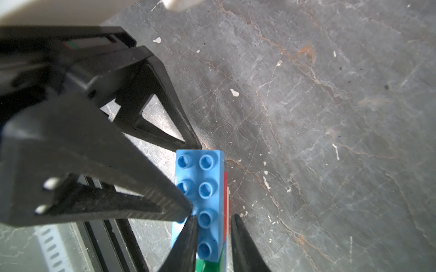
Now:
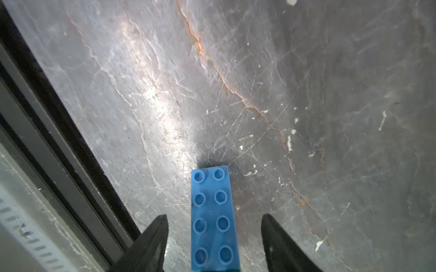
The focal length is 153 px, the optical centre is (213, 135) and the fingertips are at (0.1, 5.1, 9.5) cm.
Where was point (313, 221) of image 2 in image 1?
[322, 265]
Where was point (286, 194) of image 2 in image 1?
[281, 233]
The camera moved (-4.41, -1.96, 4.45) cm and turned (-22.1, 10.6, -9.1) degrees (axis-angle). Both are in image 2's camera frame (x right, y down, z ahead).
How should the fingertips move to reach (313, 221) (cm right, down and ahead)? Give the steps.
Same point in image 1: (322, 265)
Lens distortion: small
With the camera's turn undone = (322, 265) rotated by (22.1, -10.6, 9.1) degrees = (256, 188)
Disparity in x = 256 - 313 = -57 px
Pixels from centre = 256 - 213 = 43 px
Depth = (focal length * move right - pixels from centre * move ahead) / disparity = (153 * (-4.41) - 43 * 4.45) / (-57) = (-674.73 - 191.35) / (-57) = -866.08 / (-57) = 15.2 cm
Right of the camera ~ 10.0 cm
Down from the camera ~ 8.0 cm
From the fingertips = (right, down, depth) - fingertips = (10.0, 8.0, 15.2) - (0.1, 5.1, 9.5) = (9.9, 2.9, 5.7) cm
Between the fingers? no
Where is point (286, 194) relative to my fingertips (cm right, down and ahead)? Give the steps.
Same point in image 1: (281, 233)
Lens distortion: small
With the camera's turn undone = (281, 233) rotated by (22.1, -10.6, 9.1) degrees = (233, 166)
Disparity in x = 233 - 286 = -53 px
Pixels from centre = 233 - 213 = 20 px
Depth = (focal length * move right - pixels from centre * move ahead) / disparity = (153 * (-4.41) - 20 * 4.45) / (-53) = (-674.73 - 89) / (-53) = -763.73 / (-53) = 14.4 cm
Right of the camera ~ 6.9 cm
Down from the camera ~ 5.2 cm
From the fingertips = (right, down, depth) - fingertips = (6.9, 5.2, 14.4) - (0.1, 5.1, 9.5) = (6.8, 0.1, 4.9) cm
Between the fingers? no
